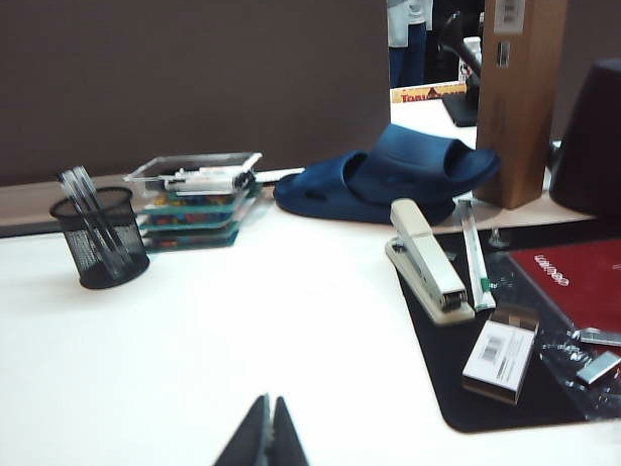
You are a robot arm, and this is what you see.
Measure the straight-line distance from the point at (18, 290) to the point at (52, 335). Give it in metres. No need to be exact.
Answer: 0.14 metres
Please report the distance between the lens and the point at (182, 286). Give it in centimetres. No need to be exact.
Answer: 53 centimetres
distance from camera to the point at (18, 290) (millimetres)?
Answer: 566 millimetres
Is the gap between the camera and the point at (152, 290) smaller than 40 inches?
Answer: yes
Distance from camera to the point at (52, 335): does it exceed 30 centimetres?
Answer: yes
